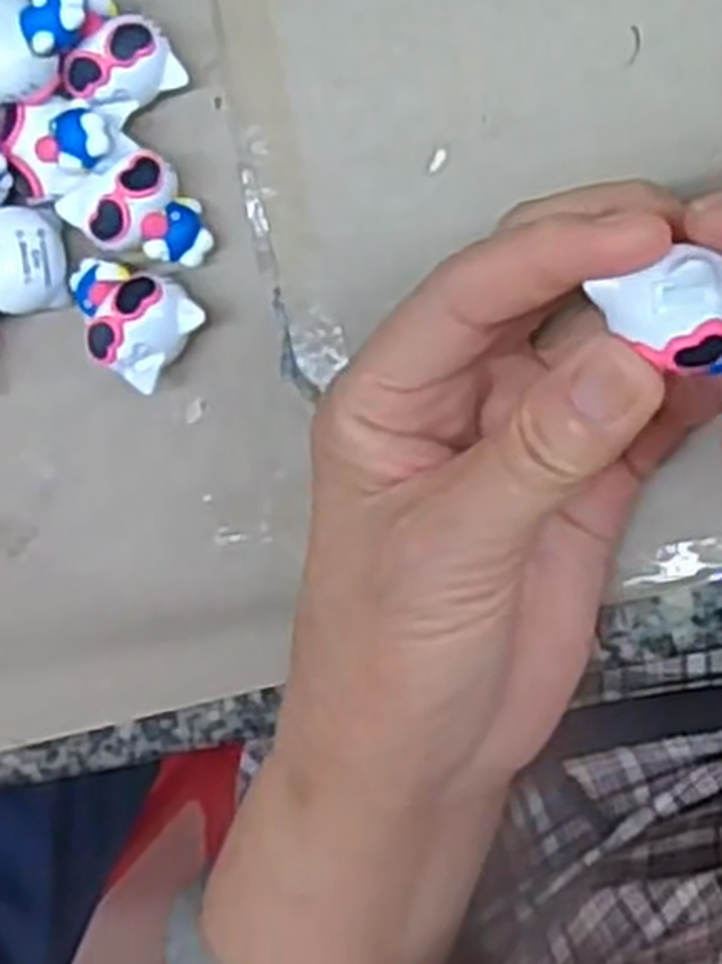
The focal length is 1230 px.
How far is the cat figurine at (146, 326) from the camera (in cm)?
29.7
